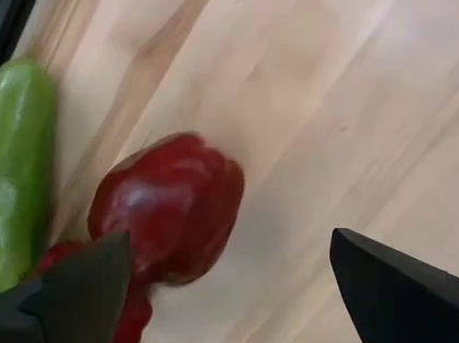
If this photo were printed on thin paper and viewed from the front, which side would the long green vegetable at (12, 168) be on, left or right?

left

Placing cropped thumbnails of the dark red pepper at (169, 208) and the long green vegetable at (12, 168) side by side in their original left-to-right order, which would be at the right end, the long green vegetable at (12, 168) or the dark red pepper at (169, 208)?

the dark red pepper

